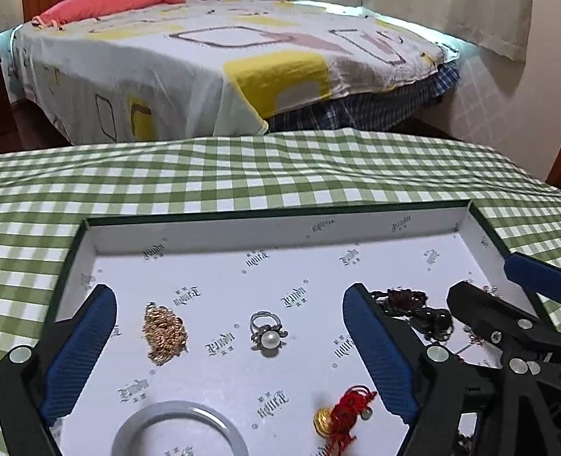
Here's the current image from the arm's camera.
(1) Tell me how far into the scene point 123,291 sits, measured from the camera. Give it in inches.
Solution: 7.8 in.
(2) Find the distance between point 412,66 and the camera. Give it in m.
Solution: Approximately 0.884 m.
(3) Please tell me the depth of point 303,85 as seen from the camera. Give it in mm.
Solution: About 472 mm.
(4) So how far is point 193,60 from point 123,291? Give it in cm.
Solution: Straight line: 34.8 cm.
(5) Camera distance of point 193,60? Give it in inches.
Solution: Somewhere near 15.7 in.
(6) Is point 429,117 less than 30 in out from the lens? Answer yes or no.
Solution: No.
